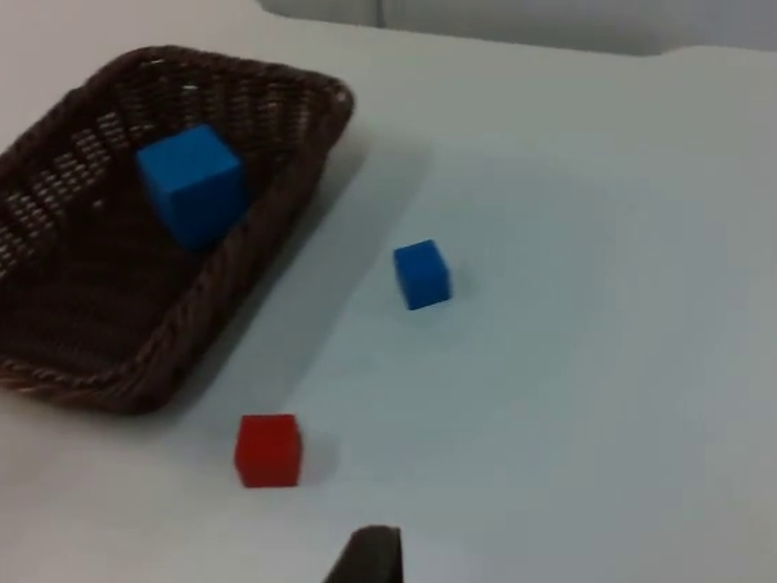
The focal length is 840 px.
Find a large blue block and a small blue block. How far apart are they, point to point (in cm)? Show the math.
Large blue block: pixel (194, 183), depth ≈ 53.0 cm
Small blue block: pixel (421, 272), depth ≈ 52.2 cm
Gap across the image ≈ 15.2 cm
Depth gap = 53.0 - 52.2 = 0.8 cm
Distance = √(gap across the image² + depth gap²) = √(15.2² + 0.8²) = 15.2 cm
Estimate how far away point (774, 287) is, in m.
0.535
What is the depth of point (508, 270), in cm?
55.7
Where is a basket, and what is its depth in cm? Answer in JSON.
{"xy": [216, 61], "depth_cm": 61.7}
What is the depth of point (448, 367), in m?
0.506
